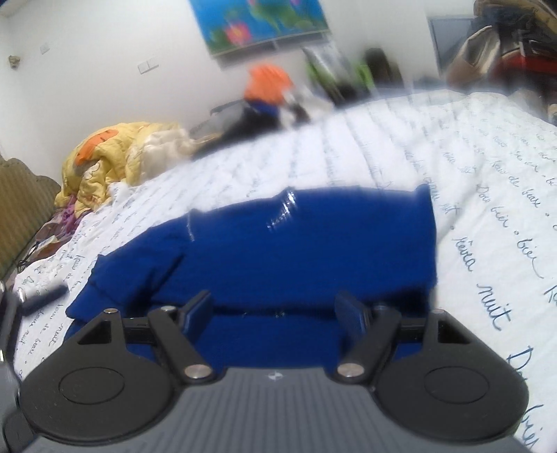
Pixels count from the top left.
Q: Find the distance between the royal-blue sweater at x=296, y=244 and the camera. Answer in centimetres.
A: About 26.5 cm.
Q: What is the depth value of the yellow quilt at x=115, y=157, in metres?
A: The depth is 0.828 m.
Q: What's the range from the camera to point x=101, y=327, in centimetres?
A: Depth: 7.2 cm.
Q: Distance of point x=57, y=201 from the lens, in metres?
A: 0.830 m or so.
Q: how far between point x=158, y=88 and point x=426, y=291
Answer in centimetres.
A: About 233.1 cm, straight-line.
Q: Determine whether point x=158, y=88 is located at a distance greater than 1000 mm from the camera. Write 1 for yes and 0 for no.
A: 1
